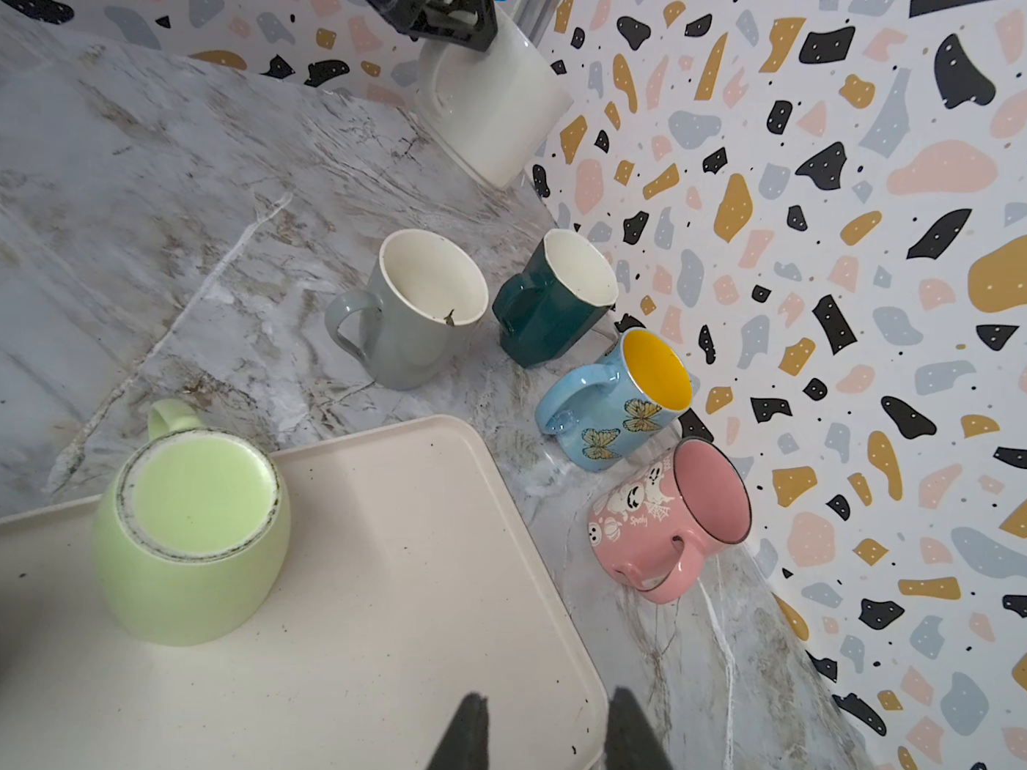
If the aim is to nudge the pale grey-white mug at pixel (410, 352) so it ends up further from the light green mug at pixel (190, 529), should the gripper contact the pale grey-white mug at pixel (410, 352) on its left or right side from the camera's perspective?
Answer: left
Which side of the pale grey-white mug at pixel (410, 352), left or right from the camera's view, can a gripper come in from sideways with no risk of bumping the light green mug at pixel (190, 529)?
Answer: right
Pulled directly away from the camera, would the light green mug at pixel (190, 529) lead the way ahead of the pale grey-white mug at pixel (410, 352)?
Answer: no
